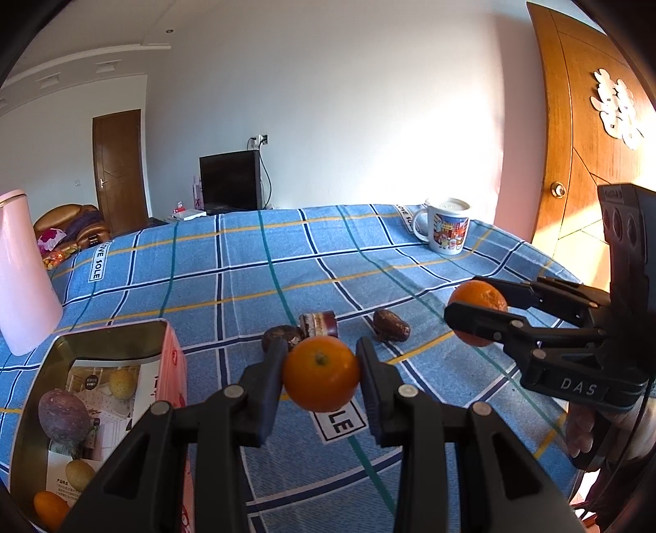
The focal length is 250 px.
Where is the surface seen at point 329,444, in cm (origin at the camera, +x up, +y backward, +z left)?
(-11.1, -14.3, -0.6)

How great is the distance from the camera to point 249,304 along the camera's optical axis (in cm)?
29.0

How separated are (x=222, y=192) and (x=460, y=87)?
1.739m

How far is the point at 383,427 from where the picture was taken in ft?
0.219

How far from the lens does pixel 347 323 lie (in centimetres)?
26.4

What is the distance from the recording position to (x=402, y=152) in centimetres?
107.8

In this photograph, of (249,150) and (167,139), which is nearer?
(249,150)

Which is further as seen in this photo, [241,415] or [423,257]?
[423,257]

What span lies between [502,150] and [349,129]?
2.616 ft

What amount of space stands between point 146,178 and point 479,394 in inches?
185.26

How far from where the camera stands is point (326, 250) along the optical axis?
1.380ft

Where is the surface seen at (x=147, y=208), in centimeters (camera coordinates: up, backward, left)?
(124.3, -344.0, 297.8)

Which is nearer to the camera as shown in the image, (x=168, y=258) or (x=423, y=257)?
(x=168, y=258)

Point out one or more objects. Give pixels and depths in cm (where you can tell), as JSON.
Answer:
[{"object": "small orange fruit", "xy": [49, 509]}, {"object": "purple passion fruit", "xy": [64, 414]}, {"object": "blue plaid cloth", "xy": [254, 263], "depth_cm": 37.4}]

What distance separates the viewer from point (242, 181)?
5.170 feet

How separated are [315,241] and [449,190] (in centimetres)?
92.5

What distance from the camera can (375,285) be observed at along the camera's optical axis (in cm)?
33.1

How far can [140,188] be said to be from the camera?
3.197 metres
